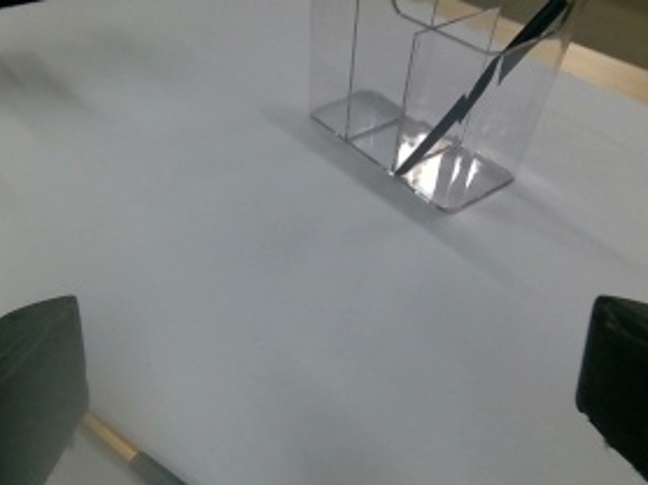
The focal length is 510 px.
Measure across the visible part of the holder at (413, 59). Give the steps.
Physical size ≈ 13.5 cm
Edges: (311, 106), (541, 106)
Size in the image = 541 − 311 = 230 px
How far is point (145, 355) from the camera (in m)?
0.210
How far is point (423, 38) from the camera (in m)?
0.227
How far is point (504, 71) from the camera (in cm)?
21.4
